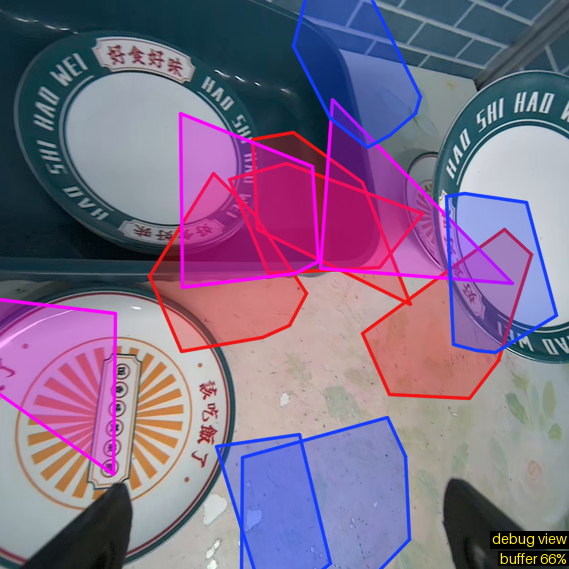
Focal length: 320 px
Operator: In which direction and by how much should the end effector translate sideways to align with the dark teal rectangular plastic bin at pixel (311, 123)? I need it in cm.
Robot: Right: 3.5 cm
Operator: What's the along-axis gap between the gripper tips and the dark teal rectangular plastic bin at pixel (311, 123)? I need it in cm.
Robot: 36.3 cm
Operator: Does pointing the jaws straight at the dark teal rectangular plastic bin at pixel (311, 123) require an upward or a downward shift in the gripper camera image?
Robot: Up
